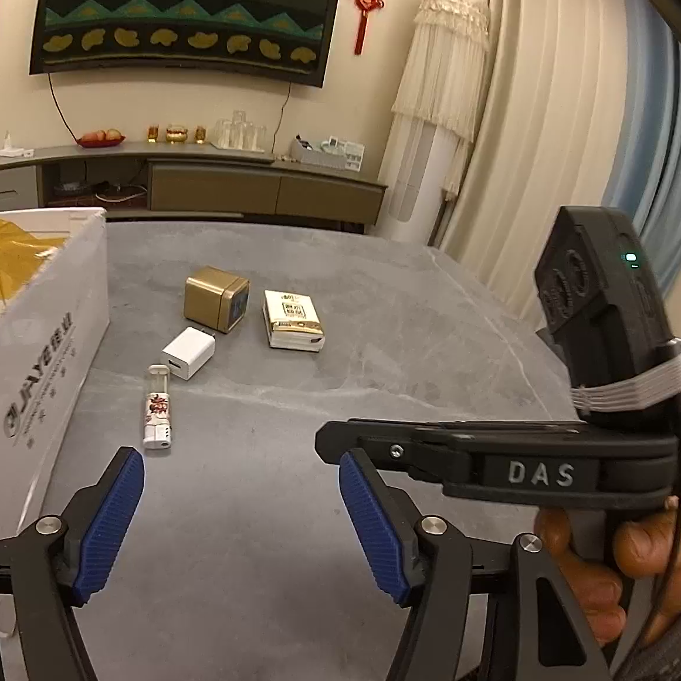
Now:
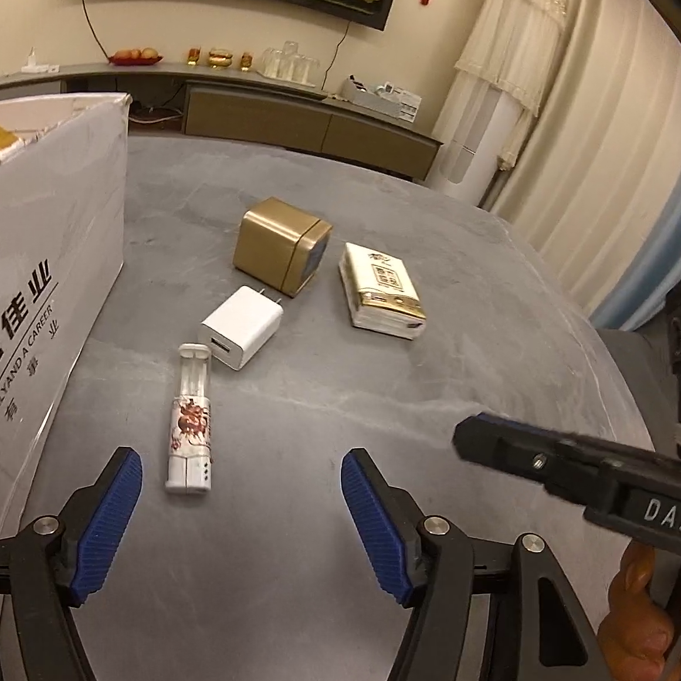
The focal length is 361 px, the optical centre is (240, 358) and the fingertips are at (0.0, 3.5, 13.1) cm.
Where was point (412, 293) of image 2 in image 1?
[314, 318]
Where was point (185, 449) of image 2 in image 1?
[153, 420]
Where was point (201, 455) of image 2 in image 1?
[164, 423]
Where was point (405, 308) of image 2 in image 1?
[306, 329]
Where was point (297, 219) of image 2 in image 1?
[222, 279]
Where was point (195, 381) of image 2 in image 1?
[159, 387]
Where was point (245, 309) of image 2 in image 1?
[190, 341]
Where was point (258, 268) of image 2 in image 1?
[200, 316]
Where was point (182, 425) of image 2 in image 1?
[152, 408]
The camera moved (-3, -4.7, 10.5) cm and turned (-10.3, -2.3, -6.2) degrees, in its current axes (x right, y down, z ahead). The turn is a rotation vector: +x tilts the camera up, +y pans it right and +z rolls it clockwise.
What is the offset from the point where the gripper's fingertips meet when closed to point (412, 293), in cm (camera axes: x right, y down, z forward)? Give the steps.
Match in image 1: (314, 318)
Lens distortion: too large to triangulate
Estimated depth ≈ 24.5 cm
Right of the camera ≈ 12.9 cm
Down from the camera ≈ -4.8 cm
Offset = (right, down, depth) − fingertips = (12.9, -4.8, 24.5) − (0.0, 3.5, 13.1) = (12.9, -8.3, 11.4) cm
Between the fingers? no
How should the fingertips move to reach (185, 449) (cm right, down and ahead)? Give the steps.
Match in image 1: (153, 420)
Lens distortion: small
Without the rotation = (153, 420) rotated by (10.3, 2.3, 6.2) degrees = (167, 346)
Disparity in y = 346 − 449 = -103 px
Pixels from centre = 346 − 358 = -12 px
Depth = (focal length × move down − pixels from centre × move ahead) / disparity = (361 × (-4.7) − (-12) × 10.5) / (-103) = (-1696.7 − (-126)) / (-103) = -1570.7 / (-103) = 15.2 cm
Right of the camera = (x − centre x) × depth / focal length = (185 − 240) × 15.2 / 361 = -2.3 cm
Down from the camera = (y − centre y) × depth / focal length = (449 − 358) × 15.2 / 361 = 3.8 cm
Offset = (right, down, depth) − fingertips = (-2.3, 3.8, 15.2) − (0.0, 3.5, 13.1) = (-2.3, 0.3, 2.1) cm
Between the fingers? no
